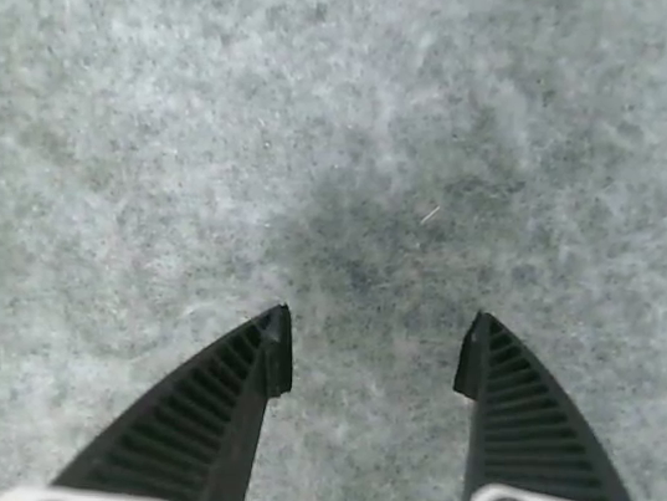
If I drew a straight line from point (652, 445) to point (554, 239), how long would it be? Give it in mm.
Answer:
55
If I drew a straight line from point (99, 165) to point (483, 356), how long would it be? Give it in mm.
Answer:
101
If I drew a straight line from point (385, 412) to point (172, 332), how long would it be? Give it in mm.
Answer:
56
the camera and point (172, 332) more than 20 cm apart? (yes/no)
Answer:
No.
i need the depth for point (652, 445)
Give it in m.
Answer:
0.137
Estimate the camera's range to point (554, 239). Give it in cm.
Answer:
13.5
